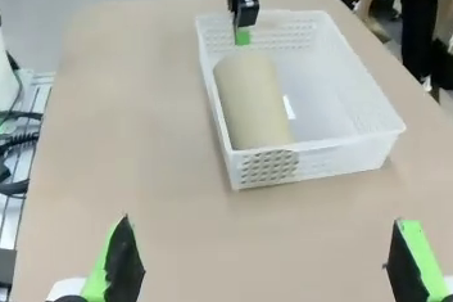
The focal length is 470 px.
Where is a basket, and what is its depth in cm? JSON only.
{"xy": [329, 72], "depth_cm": 73.4}
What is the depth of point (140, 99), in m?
0.674
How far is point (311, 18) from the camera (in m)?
0.722
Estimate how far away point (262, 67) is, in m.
0.572
